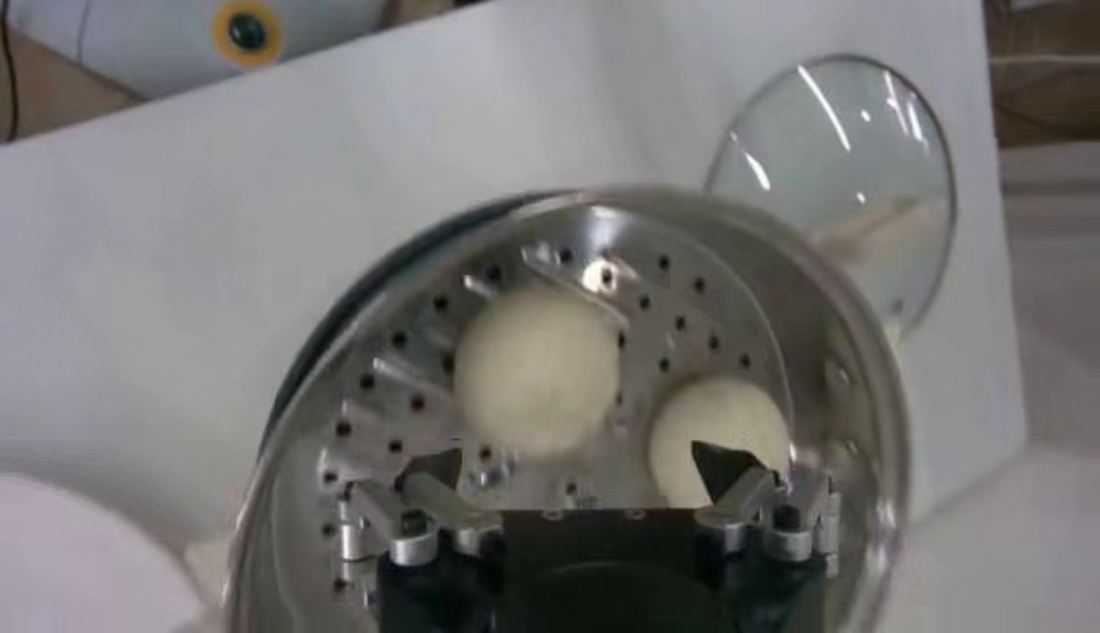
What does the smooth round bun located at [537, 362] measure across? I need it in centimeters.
7.2 cm
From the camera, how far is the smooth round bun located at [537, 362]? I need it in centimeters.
23.7 cm
